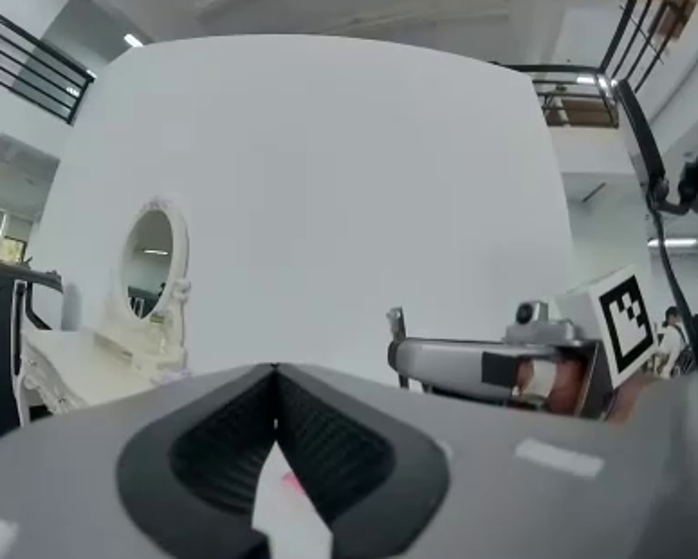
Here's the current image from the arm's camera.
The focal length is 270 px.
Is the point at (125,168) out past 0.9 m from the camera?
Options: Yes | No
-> Yes
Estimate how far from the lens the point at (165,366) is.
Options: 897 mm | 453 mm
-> 897 mm
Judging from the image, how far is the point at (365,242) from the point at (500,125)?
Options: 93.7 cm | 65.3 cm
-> 65.3 cm
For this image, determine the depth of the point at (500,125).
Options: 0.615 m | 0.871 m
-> 0.871 m
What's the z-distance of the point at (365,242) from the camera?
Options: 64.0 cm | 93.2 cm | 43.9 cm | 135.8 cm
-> 93.2 cm
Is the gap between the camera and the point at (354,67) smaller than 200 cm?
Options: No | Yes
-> Yes
